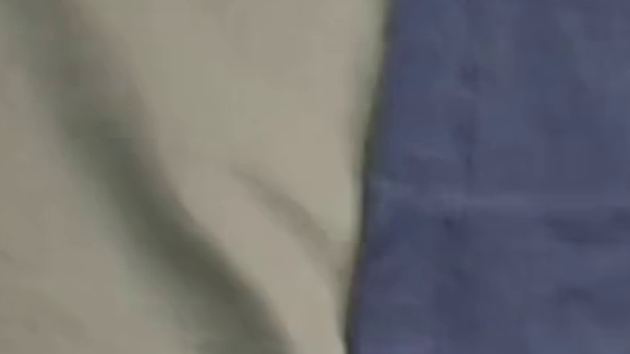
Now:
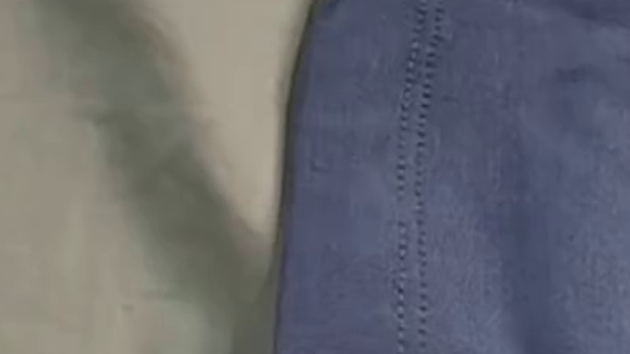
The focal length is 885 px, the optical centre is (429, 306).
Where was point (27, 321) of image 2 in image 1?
out of view
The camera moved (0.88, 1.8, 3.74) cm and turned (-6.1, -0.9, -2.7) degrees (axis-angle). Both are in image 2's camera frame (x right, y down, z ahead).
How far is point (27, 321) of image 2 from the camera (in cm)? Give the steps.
Match in image 1: out of view, so can't triangulate
Depth ≈ 12.2 cm
